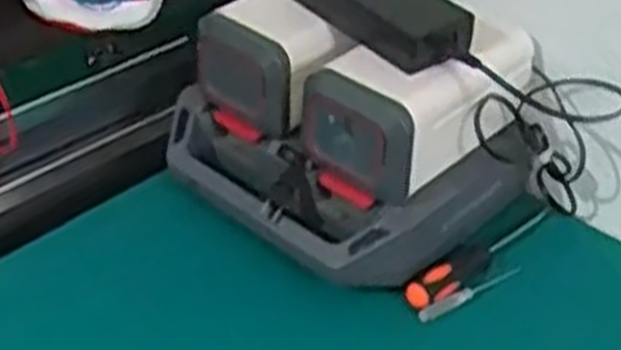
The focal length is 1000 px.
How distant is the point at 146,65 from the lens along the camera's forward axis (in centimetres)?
99.1

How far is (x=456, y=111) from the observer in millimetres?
827

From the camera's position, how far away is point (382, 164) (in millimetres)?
811

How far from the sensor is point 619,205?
917 millimetres

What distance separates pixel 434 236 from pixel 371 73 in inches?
5.70

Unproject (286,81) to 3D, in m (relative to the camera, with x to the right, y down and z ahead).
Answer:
(-0.021, -0.082, 0.874)

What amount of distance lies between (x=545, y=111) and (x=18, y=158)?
48.4 cm

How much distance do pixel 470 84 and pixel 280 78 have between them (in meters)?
0.166

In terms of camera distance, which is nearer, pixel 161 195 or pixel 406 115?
pixel 406 115

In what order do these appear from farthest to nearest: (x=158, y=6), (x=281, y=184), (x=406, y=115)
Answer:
(x=158, y=6), (x=281, y=184), (x=406, y=115)

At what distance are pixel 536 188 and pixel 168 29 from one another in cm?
38.8

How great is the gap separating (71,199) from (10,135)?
11.6 cm

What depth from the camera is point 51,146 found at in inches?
37.78

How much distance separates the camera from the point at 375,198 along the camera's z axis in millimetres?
824

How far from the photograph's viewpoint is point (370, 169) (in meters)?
0.819

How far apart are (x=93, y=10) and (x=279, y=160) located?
224 millimetres

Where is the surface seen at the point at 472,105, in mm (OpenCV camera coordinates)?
(135, -58, 838)

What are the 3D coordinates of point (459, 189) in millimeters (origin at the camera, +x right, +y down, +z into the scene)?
(126, 12, 858)

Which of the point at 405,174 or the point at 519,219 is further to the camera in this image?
the point at 519,219

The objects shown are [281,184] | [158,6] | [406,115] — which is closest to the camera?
[406,115]

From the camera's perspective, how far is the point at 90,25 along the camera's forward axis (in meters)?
0.918

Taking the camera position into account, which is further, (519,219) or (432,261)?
(519,219)

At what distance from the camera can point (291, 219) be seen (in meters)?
0.845
